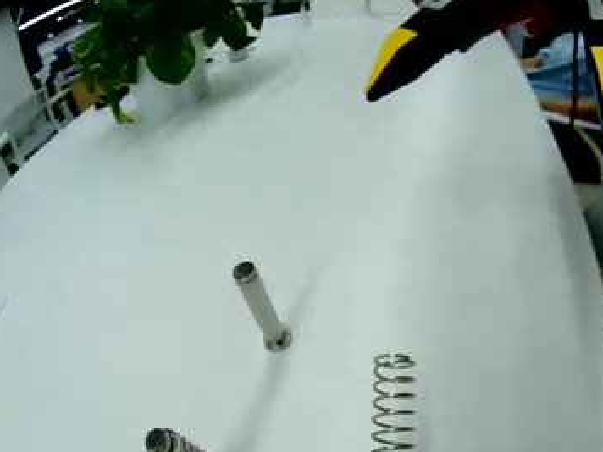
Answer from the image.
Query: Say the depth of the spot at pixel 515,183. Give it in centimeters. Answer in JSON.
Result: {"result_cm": 26.9}
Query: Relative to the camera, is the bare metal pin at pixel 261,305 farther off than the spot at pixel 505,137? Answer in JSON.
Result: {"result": false}
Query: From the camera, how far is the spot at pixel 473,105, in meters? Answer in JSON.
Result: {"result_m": 0.401}
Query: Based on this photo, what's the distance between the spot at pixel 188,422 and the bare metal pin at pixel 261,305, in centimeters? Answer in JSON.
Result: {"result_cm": 8.1}
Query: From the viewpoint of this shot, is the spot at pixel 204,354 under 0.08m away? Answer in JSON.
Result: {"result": false}
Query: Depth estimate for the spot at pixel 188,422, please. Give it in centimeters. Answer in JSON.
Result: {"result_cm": 17.2}
